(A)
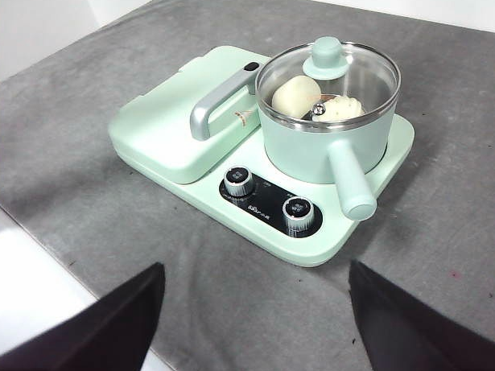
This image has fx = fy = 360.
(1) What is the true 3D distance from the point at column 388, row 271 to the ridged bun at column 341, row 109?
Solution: It comes to 18.3 centimeters.
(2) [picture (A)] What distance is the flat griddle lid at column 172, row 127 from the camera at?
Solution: Roughly 46.8 centimeters from the viewpoint.
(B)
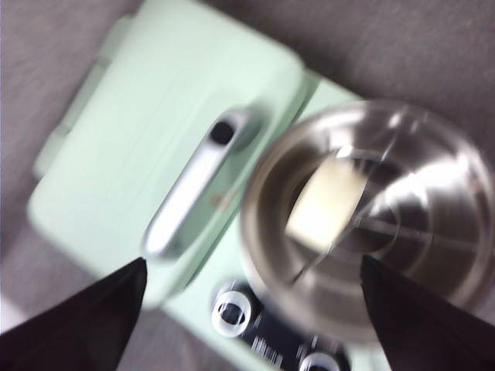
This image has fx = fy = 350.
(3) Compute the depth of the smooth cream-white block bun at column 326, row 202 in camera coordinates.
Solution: About 23.1 centimeters.
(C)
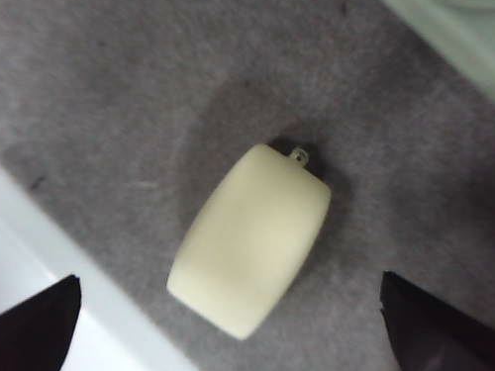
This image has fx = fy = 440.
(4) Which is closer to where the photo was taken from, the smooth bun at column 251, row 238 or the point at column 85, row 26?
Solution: That's the smooth bun at column 251, row 238.
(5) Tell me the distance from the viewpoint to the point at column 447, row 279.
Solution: It's about 16.2 centimeters away.
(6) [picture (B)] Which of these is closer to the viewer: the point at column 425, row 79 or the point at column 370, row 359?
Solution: It looks like the point at column 370, row 359 is nearer.
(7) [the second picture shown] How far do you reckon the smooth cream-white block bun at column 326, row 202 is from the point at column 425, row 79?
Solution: They're about 19.3 centimeters apart.
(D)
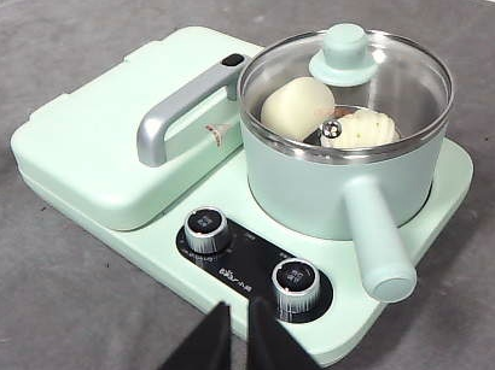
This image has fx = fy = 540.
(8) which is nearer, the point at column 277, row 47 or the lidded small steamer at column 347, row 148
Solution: The lidded small steamer at column 347, row 148 is nearer the lens.
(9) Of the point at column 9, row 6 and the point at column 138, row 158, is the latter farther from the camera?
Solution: no
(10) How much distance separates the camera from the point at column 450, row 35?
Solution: 70.6 centimeters from the camera.
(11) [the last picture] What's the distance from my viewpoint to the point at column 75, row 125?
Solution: 48.2 centimeters.
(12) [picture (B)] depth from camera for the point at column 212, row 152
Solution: Somewhere near 24.3 centimeters.
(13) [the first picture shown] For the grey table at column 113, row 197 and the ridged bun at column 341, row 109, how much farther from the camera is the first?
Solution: Depth difference is 14.7 centimeters.
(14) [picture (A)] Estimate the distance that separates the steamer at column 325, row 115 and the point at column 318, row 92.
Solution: approx 4.0 centimeters
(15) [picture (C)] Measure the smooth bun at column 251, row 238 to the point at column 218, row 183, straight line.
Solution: Roughly 3.6 centimeters.
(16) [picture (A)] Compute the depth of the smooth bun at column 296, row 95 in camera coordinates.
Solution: About 41.6 centimeters from the camera.
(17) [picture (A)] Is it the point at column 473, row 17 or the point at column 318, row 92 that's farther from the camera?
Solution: The point at column 473, row 17 lies farther out.
